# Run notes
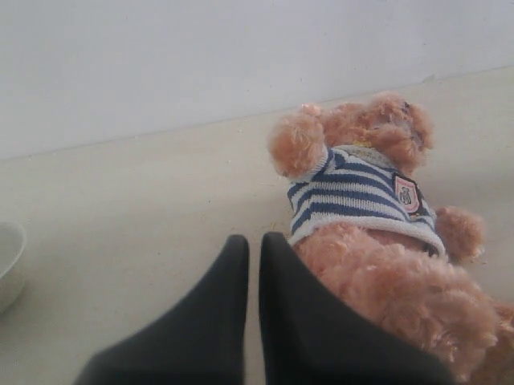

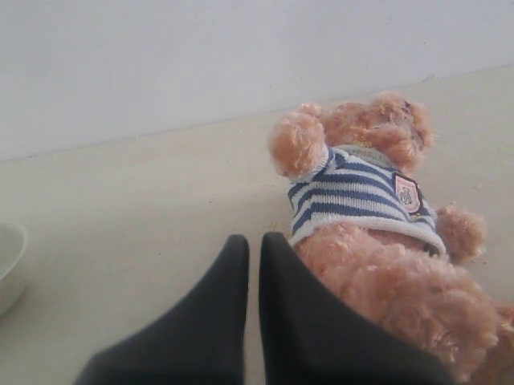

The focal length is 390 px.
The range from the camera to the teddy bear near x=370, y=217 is 0.30 meters.
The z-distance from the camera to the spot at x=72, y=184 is 0.59 meters.
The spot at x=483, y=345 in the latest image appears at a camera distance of 0.18 meters.
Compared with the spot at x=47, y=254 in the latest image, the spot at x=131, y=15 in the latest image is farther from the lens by 0.13 meters.
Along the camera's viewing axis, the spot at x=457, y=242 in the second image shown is 0.36 meters out.
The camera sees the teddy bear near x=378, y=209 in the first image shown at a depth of 0.31 meters.
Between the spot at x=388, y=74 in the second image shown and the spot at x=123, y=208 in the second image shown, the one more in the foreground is the spot at x=123, y=208 in the second image shown.
